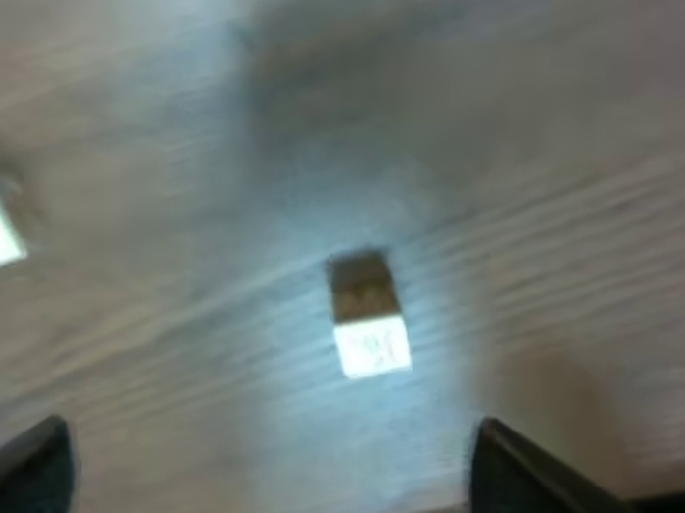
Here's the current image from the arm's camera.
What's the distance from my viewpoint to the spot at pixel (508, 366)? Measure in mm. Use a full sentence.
The camera sees the spot at pixel (508, 366) at a depth of 302 millimeters.
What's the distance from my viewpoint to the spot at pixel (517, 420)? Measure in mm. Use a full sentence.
The camera sees the spot at pixel (517, 420) at a depth of 318 millimeters.
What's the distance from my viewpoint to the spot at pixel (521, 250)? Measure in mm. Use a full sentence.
The camera sees the spot at pixel (521, 250) at a depth of 272 millimeters.
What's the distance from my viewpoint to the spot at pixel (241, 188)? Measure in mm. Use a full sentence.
The camera sees the spot at pixel (241, 188) at a depth of 250 millimeters.
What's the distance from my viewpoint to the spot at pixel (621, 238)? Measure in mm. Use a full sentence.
The camera sees the spot at pixel (621, 238) at a depth of 272 millimeters.
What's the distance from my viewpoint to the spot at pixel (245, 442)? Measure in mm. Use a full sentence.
The camera sees the spot at pixel (245, 442) at a depth of 318 millimeters.
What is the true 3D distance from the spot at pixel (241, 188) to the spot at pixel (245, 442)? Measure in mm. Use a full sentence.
The direct distance between the spot at pixel (241, 188) and the spot at pixel (245, 442) works out to 153 millimeters.
